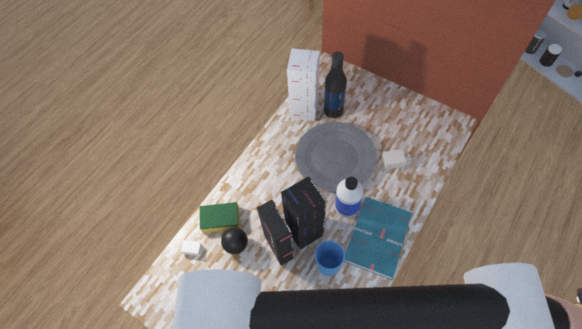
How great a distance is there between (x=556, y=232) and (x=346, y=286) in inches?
51.14

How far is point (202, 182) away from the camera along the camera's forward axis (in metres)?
1.999

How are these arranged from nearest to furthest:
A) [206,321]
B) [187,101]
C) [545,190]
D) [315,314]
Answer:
[206,321] < [315,314] < [545,190] < [187,101]

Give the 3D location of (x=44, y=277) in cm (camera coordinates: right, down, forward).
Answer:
(-106.5, 49.2, 180.0)

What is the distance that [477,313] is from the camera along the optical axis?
0.441 meters

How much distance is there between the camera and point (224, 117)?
218.5 cm

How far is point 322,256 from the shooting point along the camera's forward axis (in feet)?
3.331

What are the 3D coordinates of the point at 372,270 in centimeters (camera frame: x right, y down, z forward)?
(19.6, 25.6, 100.2)

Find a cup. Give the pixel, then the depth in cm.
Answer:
(329,257), 103.1 cm

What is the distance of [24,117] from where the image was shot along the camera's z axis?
7.348 feet

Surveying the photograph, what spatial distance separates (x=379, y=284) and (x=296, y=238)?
228 millimetres

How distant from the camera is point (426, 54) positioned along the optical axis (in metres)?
1.149

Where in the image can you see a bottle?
[348, 197]

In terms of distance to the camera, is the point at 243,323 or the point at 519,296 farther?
the point at 519,296

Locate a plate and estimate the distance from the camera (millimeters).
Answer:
[335,155], 1180 millimeters

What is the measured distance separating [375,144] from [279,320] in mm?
875

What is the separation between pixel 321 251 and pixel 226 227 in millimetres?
254

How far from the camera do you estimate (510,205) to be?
1.878 meters

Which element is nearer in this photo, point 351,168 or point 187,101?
point 351,168

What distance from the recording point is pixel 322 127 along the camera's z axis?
1.214 meters

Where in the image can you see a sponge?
(219, 216)
